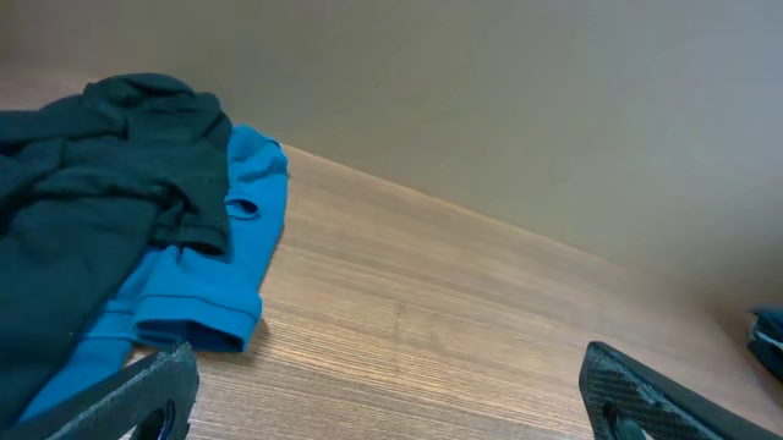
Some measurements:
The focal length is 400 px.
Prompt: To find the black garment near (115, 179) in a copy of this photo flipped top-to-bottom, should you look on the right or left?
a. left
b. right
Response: a

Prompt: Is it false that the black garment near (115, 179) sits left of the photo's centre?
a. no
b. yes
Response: a

